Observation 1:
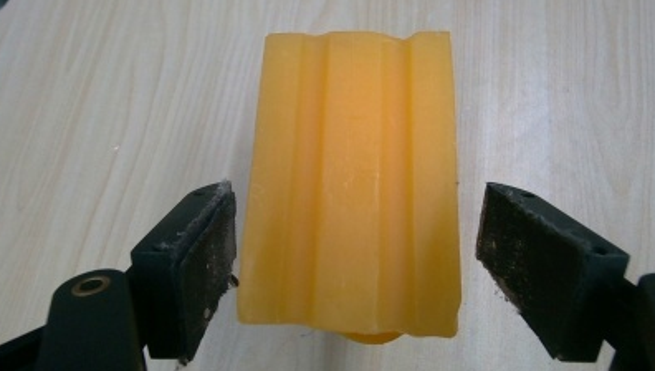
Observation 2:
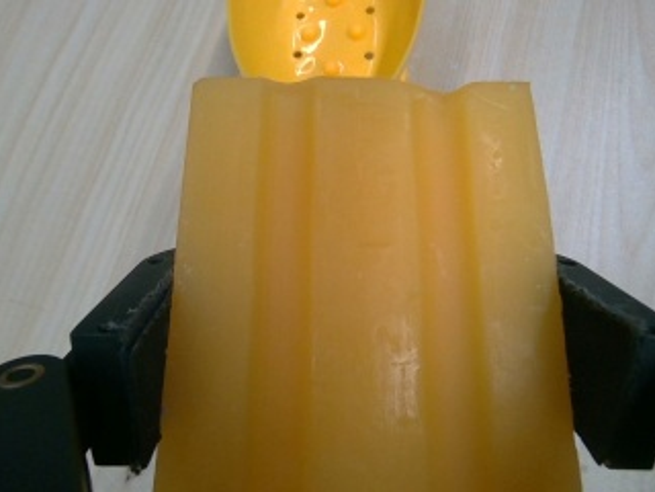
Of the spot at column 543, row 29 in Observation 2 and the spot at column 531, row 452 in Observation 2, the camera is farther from the spot at column 543, row 29 in Observation 2.
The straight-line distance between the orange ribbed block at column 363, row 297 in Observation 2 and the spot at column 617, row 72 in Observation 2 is 8 in.
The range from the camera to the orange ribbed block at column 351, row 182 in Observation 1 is 5 in.
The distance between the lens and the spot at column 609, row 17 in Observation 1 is 9 in.
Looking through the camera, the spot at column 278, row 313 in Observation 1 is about 4 in away.
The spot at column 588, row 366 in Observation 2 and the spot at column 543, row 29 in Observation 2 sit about 8 in from each other.
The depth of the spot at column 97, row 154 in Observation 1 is 9 in.
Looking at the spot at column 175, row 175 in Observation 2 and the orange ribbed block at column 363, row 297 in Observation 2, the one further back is the spot at column 175, row 175 in Observation 2.
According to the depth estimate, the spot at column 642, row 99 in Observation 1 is 8 in from the camera.
